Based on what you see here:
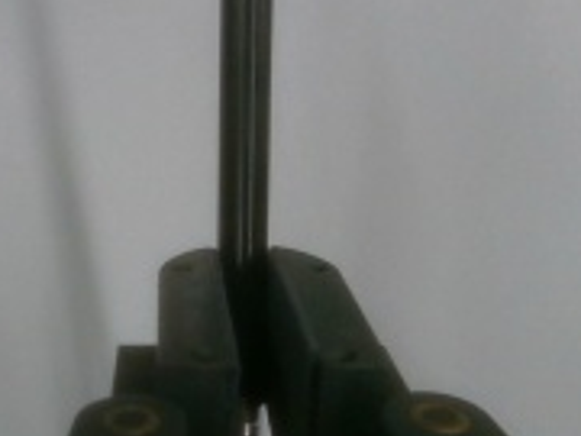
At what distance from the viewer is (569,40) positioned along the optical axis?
0.227m

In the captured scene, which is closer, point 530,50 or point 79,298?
point 79,298

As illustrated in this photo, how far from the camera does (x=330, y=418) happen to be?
0.239ft

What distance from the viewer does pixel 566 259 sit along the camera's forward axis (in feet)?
0.693

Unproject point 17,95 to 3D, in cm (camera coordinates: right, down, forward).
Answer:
(-7.2, -3.3, 17.8)

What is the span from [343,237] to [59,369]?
83mm

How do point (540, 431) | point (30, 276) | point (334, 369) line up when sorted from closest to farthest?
point (334, 369)
point (30, 276)
point (540, 431)

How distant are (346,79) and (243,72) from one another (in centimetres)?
12.4

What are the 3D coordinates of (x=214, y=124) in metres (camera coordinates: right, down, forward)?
(-0.021, -0.025, 0.191)

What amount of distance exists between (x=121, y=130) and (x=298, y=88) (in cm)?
5.1

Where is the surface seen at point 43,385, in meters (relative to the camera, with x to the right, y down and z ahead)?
(-0.061, 0.042, 0.165)

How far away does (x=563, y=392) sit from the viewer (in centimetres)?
20.2

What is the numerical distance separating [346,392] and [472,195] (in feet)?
0.473

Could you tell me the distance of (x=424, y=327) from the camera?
195 mm

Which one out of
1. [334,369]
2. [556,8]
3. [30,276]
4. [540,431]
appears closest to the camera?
[334,369]

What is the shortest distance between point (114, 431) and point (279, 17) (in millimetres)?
161

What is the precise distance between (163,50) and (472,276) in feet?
0.345

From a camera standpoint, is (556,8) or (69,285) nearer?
(69,285)

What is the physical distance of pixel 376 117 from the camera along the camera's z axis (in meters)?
0.205

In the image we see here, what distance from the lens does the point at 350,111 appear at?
203 millimetres

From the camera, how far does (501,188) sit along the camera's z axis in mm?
211

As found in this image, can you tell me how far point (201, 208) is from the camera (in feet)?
0.608

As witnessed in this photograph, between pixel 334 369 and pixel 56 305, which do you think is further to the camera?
pixel 56 305
